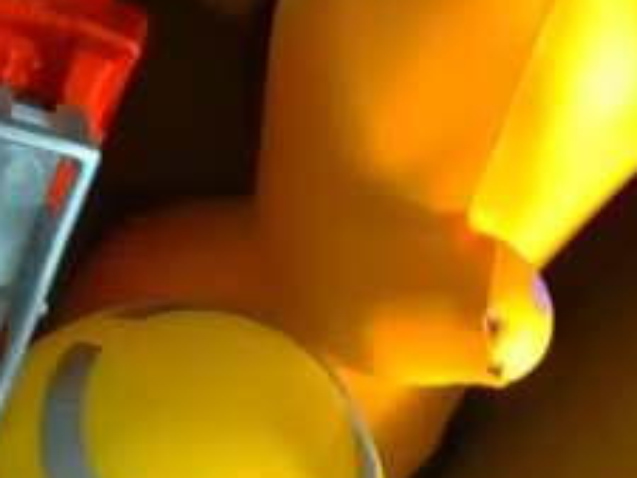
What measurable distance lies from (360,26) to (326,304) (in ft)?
0.124

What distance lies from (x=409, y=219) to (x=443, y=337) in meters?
0.016

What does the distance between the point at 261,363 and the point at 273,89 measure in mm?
39

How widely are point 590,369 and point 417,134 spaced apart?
6.2cm

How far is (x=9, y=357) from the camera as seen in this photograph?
0.114 metres

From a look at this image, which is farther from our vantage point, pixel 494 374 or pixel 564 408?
pixel 564 408

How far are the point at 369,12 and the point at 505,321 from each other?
1.69 inches

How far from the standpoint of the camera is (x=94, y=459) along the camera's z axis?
4.31 inches

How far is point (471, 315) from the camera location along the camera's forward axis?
4.64 inches

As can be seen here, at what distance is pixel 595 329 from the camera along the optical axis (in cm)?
16.2

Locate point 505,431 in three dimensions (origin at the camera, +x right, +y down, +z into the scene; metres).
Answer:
(0.034, 0.035, 0.164)

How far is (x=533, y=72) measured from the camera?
0.115 meters

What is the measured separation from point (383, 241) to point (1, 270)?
0.162ft

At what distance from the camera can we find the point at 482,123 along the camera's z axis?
11.7 cm

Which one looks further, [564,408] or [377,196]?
[564,408]

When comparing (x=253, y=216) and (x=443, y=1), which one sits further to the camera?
(x=253, y=216)

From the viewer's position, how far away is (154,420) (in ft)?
0.365

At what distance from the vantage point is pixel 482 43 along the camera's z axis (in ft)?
0.376

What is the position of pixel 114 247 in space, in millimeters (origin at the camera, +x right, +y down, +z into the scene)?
(-31, 1, 143)

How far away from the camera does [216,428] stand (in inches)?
4.41

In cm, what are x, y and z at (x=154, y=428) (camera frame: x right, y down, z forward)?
(-2.0, 2.3, 11.1)
